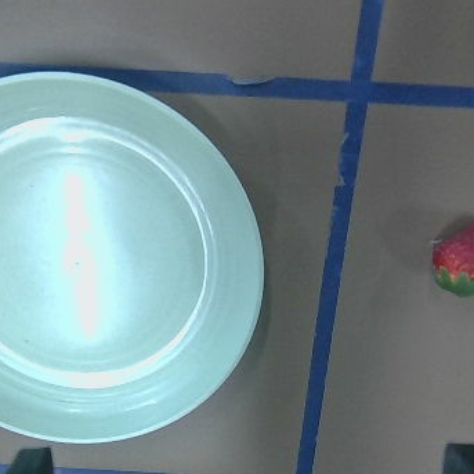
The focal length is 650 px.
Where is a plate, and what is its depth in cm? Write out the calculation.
Pixel: (68, 252)
Endpoints: (67, 73), (67, 441)
Span in the image = 441 - 73 = 368 px
Real span ≈ 19.5 cm
Distance = focal length · real span / span in the image = 650 · 19.5 / 368 = 34.4 cm
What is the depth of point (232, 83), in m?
0.309
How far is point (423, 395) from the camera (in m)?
0.374
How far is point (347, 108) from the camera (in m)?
0.313
